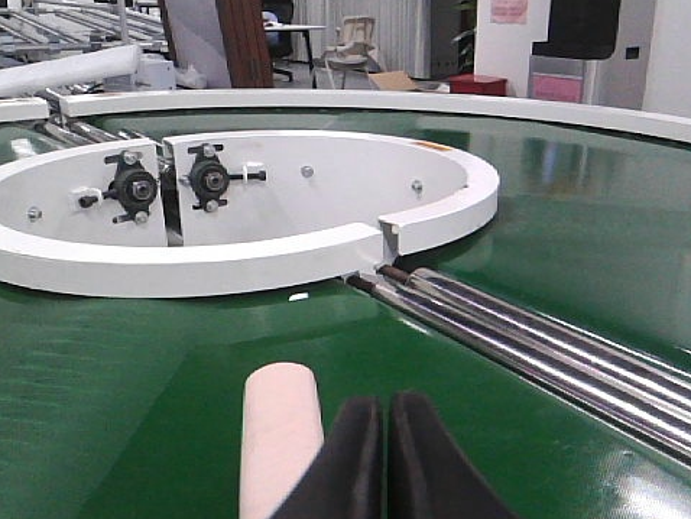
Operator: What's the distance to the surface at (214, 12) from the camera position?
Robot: about 2.041 metres
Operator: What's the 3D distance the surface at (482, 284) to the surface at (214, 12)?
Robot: about 1.621 metres
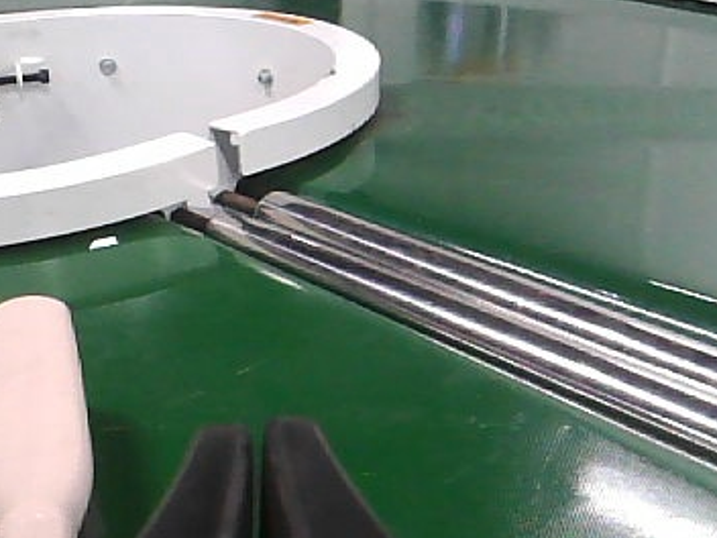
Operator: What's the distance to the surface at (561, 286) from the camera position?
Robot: about 0.559 metres
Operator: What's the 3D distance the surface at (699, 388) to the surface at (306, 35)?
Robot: about 0.610 metres
